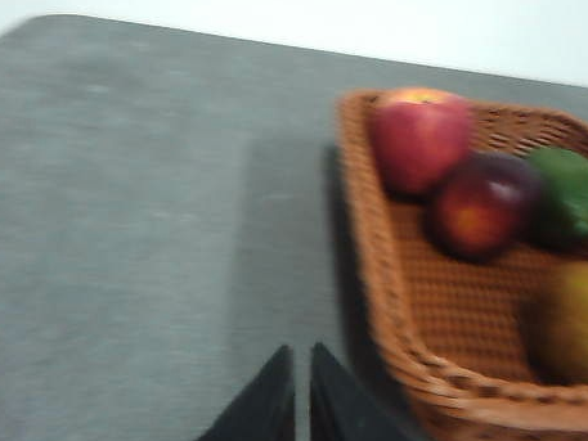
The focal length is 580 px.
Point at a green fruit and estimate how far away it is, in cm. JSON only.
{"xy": [574, 202], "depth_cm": 34.6}
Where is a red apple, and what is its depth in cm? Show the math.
Pixel: (420, 140)
Edge pixels: (418, 103), (427, 187)
Apparent size = sqrt((427 - 418)**2 + (187 - 103)**2) = 84 px
Actual size ~ 5.4 cm
Distance = focal length * actual size / apparent size = 580 * 5.4 / 84 = 37.3 cm
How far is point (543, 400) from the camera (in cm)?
20.0
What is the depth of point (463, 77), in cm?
69.9
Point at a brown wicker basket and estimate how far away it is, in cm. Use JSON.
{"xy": [443, 314], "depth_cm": 30.8}
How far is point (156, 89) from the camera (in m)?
0.528
